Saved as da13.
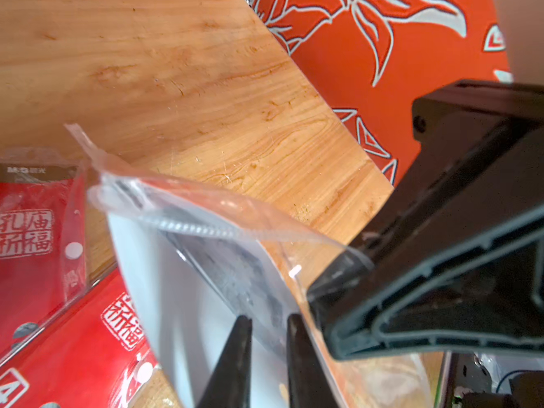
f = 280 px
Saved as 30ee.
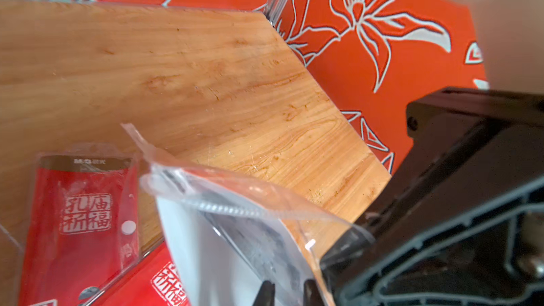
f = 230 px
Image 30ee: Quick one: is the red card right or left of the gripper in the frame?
left

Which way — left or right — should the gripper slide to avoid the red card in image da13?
right

